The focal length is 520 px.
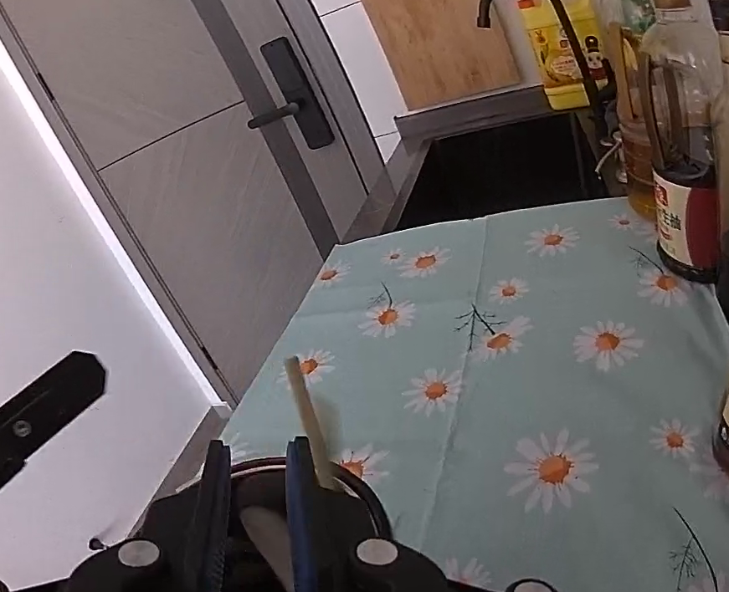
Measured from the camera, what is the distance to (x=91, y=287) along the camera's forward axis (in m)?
1.482

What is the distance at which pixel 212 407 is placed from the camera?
76.29 inches

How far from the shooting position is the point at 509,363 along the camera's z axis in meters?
0.422

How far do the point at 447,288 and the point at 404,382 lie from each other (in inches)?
5.57

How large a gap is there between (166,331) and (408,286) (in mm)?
1410

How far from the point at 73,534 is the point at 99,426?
0.377 metres

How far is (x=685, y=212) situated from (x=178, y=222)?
137.2cm

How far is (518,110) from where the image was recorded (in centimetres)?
96.9

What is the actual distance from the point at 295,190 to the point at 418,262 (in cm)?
76.2

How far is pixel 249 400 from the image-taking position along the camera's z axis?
500 millimetres

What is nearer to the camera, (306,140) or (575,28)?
(575,28)

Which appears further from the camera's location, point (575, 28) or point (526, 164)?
point (526, 164)

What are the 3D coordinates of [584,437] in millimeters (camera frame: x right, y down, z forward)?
(159, 95, 330)

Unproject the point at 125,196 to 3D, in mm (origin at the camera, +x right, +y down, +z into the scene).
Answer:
(-723, -319, 1447)

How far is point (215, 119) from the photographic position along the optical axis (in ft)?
4.034

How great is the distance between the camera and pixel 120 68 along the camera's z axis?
1.186m

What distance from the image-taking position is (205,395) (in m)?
1.910

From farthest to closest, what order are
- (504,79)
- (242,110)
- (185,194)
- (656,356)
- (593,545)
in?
1. (185,194)
2. (242,110)
3. (504,79)
4. (656,356)
5. (593,545)

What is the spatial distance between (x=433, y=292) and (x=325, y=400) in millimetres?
173

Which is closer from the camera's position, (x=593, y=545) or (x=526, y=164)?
(x=593, y=545)

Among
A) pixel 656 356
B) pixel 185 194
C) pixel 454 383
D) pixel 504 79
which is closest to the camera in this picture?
pixel 656 356

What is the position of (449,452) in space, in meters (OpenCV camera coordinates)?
(0.065, 0.113, 0.365)

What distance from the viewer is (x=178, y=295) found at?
164.5 cm
